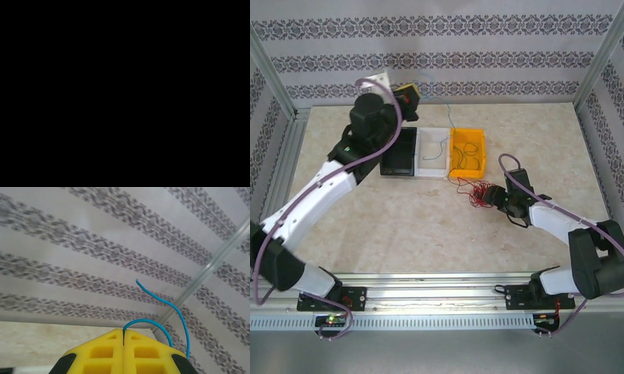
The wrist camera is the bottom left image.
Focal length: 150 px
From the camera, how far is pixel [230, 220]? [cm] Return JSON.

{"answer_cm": 59.4}

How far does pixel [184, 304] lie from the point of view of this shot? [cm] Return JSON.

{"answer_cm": 77.8}

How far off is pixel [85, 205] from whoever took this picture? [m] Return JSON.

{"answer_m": 0.381}

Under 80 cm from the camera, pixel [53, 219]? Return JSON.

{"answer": true}

